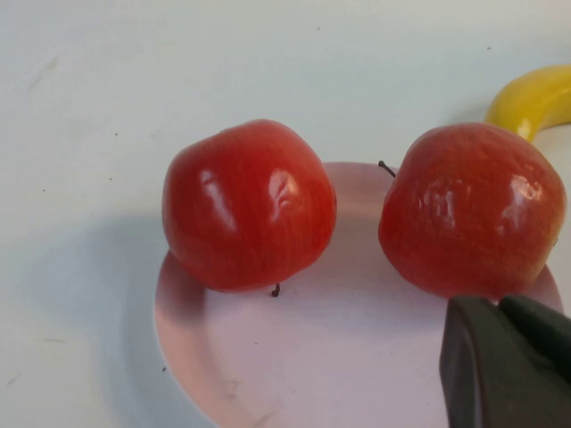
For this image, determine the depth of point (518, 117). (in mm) 330 millimetres.
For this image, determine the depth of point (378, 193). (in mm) 314 millimetres.
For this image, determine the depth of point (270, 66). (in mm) 443 millimetres.
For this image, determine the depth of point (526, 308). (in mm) 104 millimetres.
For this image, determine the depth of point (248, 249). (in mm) 211 millimetres.
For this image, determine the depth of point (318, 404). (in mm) 228 millimetres.
